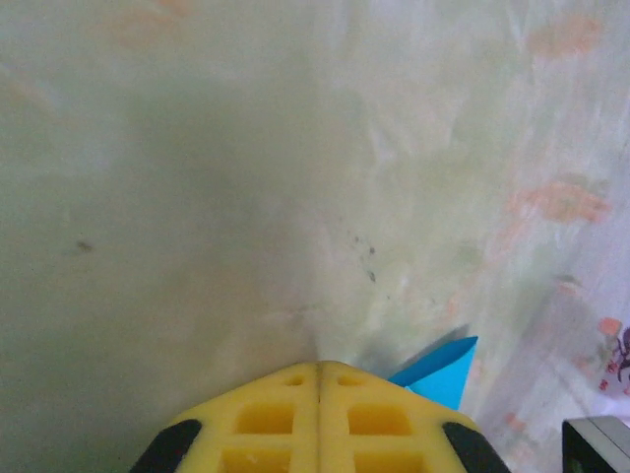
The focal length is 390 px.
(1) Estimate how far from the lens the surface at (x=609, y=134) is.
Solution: Maybe 21.9 centimetres.
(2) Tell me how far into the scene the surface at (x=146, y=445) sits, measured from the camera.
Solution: 6.8 centimetres from the camera.
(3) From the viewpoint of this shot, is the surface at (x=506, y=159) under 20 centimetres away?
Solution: yes
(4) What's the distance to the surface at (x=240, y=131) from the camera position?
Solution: Estimated at 6.4 centimetres.
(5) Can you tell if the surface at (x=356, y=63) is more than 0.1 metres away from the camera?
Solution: no
